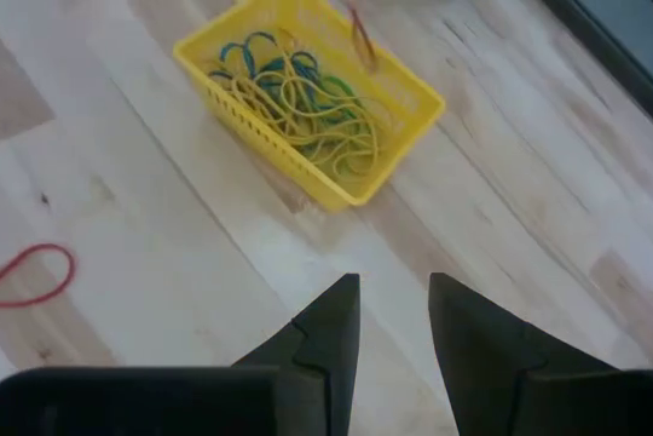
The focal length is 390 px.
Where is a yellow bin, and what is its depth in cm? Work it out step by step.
Position in the image: (310, 18)
Opposite edges: (252, 145), (350, 28)
Size in the image = √((350 - 252)² + (145 - 28)²) = 153 px
Real size ≈ 11.3 cm
Depth = focal length × real size / size in the image = 390 × 11.3 / 153 = 28.8 cm
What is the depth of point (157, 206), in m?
0.261
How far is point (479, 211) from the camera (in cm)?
33.2
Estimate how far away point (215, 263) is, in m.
0.259
